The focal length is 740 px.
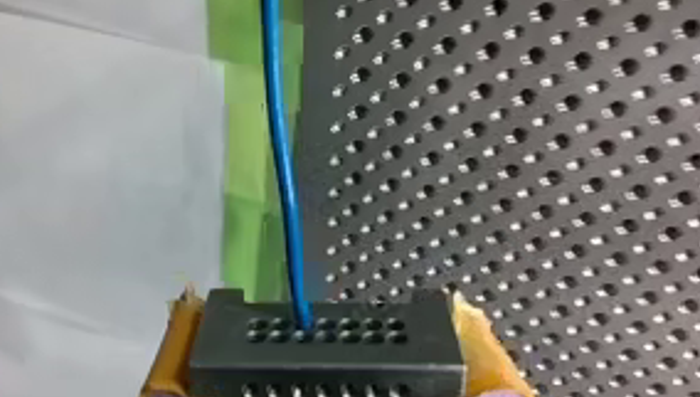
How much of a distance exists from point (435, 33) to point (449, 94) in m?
0.031

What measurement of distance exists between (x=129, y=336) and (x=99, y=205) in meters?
0.112

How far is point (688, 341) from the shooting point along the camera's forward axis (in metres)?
0.400

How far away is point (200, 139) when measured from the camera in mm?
420

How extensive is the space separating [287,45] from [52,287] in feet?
0.961

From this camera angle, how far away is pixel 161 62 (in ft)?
1.316

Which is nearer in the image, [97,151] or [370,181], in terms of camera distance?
[370,181]

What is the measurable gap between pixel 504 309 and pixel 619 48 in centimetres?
15.9

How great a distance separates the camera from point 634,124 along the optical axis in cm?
34.9

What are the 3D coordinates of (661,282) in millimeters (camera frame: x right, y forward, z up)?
(159, 386, -43)

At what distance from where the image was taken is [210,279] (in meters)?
0.475

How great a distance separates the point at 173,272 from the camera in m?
0.484

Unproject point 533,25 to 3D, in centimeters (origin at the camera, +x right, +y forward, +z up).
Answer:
(8.1, 33.8, 7.7)

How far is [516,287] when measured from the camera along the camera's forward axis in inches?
16.20

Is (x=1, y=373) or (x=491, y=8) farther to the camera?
(x=1, y=373)

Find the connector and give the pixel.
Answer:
(326,351)

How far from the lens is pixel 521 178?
1.240 feet

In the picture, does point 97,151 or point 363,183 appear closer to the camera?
point 363,183
